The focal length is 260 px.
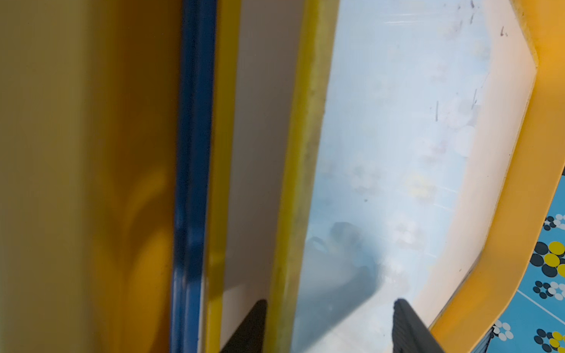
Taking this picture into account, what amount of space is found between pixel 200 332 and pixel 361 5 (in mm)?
123

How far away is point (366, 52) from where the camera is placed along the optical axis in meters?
0.070

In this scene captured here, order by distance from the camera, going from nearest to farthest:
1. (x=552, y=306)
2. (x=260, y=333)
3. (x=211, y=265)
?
(x=260, y=333) < (x=211, y=265) < (x=552, y=306)

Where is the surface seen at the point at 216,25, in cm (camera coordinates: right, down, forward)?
(-2.0, -4.6, 8.6)

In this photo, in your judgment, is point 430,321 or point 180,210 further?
point 430,321

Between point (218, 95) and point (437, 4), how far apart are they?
0.263 feet

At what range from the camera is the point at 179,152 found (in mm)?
99

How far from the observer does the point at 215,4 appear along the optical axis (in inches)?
3.31

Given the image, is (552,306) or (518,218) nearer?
(518,218)

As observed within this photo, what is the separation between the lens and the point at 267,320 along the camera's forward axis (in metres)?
0.074

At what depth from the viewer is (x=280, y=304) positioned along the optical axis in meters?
0.072

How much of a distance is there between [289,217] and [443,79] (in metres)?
0.079

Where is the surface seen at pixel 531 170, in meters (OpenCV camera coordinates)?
(0.253, -0.005, 0.222)

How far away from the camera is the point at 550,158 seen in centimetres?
20.9

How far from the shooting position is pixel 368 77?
0.073 metres

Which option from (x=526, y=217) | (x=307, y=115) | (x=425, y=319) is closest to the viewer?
(x=307, y=115)

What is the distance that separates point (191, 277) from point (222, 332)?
0.092 feet

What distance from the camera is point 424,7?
2.98 inches

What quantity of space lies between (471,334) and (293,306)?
0.771 feet

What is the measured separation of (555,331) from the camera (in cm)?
48.8

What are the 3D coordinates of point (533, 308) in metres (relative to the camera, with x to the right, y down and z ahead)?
(0.588, 0.292, 0.520)

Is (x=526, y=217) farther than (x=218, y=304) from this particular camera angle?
Yes

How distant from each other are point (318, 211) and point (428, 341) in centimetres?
4.9
